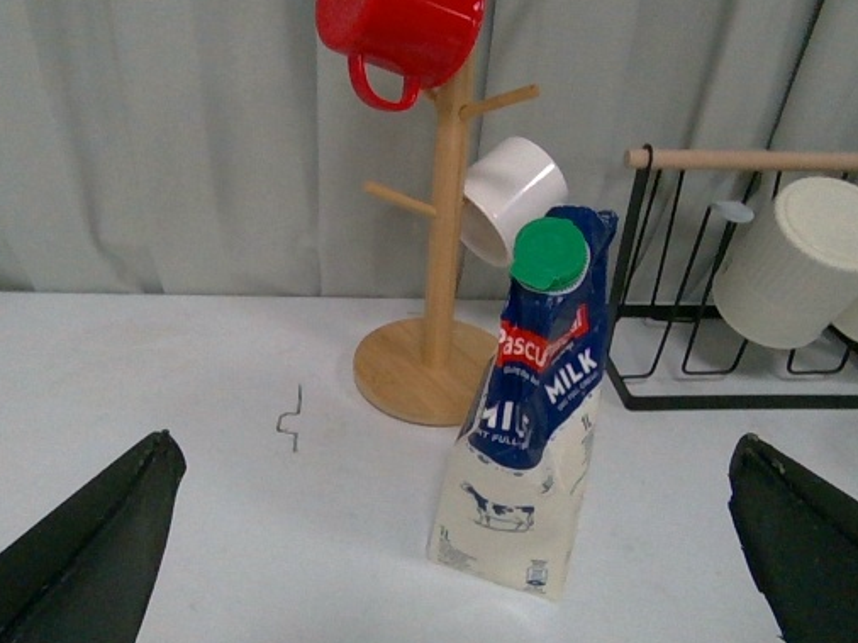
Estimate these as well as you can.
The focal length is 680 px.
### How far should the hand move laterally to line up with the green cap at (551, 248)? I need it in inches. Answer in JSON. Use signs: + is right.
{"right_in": 2.5}

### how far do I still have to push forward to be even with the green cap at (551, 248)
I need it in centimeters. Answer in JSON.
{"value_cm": 17.7}

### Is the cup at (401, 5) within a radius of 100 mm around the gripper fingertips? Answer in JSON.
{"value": false}

